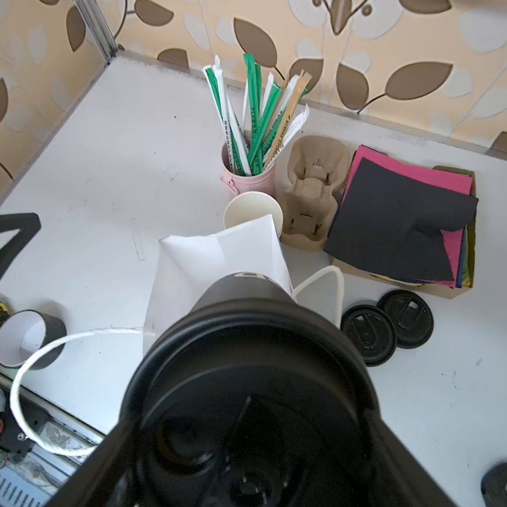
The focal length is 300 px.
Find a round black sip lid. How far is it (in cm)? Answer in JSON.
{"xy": [405, 307], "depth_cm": 48.2}
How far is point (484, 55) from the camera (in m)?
0.49
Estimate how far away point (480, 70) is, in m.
0.51
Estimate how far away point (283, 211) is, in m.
0.53
